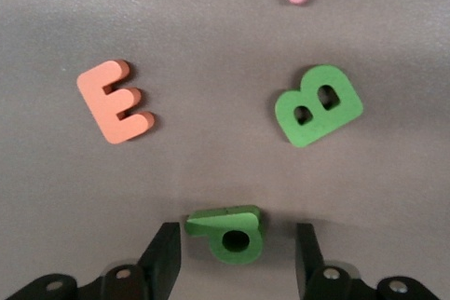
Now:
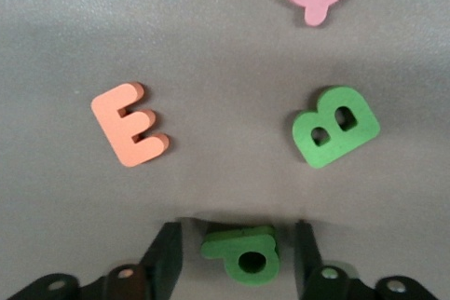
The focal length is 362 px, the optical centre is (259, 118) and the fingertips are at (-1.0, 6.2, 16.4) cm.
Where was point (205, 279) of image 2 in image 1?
[195, 265]
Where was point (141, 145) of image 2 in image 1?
[126, 122]
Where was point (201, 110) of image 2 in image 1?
[186, 89]
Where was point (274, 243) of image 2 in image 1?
[257, 222]
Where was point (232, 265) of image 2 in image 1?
[216, 244]
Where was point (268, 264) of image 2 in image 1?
[252, 243]
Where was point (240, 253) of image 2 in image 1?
[224, 232]
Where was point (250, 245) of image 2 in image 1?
[233, 223]
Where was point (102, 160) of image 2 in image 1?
[88, 137]
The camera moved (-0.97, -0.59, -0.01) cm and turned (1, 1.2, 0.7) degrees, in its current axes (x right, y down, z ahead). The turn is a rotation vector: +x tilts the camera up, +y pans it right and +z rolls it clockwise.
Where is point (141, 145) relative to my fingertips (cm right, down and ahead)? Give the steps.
Same point in image 1: (126, 122)
Lens distortion: small
Corrected for the turn = (126, 122) rotated by (-1, -1.2, -0.7) degrees = (117, 130)
Shift in x = 117 - 141 = -24 px
Pixels from centre = 117 - 259 = -142 px
Depth = (focal length * move right - pixels from centre * move ahead) / shift = (362 * (-0.97) - (-142) * (-0.01)) / (-24) = (-351.14 - 1.42) / (-24) = -352.56 / (-24) = 14.7 cm
Right of the camera = (x - centre x) * depth / focal length = (141 - 259) * 14.7 / 362 = -4.8 cm
Down from the camera = (y - centre y) * depth / focal length = (145 - 118) * 14.7 / 362 = 1.1 cm
From the fingertips = (right, down, depth) - fingertips = (-4.8, 1.1, 14.7) - (-1.0, 6.2, 16.4) = (-3.8, -5.1, -1.7) cm
Between the fingers? no
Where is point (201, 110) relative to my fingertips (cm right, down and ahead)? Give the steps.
Same point in image 1: (186, 89)
Lens distortion: small
Corrected for the turn = (186, 89) rotated by (-1, -1.2, -0.7) degrees = (178, 96)
Shift in x = 178 - 201 = -23 px
Pixels from centre = 178 - 259 = -81 px
Depth = (focal length * move right - pixels from centre * move ahead) / shift = (362 * (-0.97) - (-81) * (-0.01)) / (-23) = (-351.14 - 0.81) / (-23) = -351.95 / (-23) = 15.3 cm
Right of the camera = (x - centre x) * depth / focal length = (201 - 259) * 15.3 / 362 = -2.5 cm
Down from the camera = (y - centre y) * depth / focal length = (110 - 118) * 15.3 / 362 = -0.3 cm
From the fingertips = (right, down, depth) - fingertips = (-2.5, -0.3, 15.3) - (-1.0, 6.2, 16.4) = (-1.5, -6.5, -1.1) cm
Between the fingers? no
